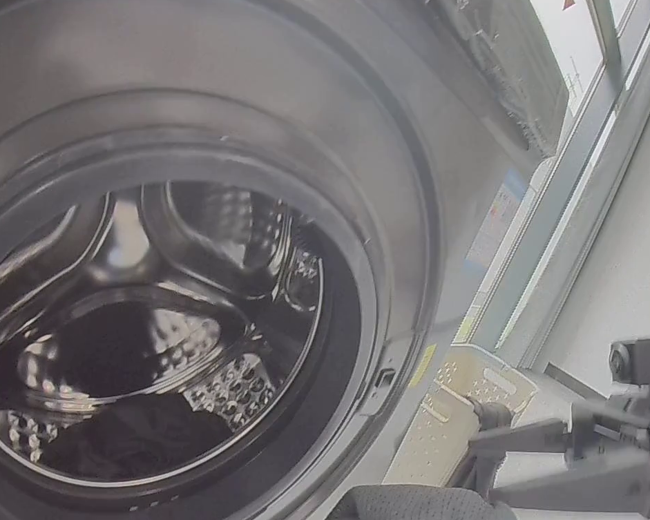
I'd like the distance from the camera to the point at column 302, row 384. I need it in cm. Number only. 37
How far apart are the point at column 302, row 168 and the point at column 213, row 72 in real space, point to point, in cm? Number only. 7
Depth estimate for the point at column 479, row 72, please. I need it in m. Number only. 0.24
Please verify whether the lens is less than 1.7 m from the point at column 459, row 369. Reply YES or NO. YES.
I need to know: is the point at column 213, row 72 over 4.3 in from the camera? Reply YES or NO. YES.
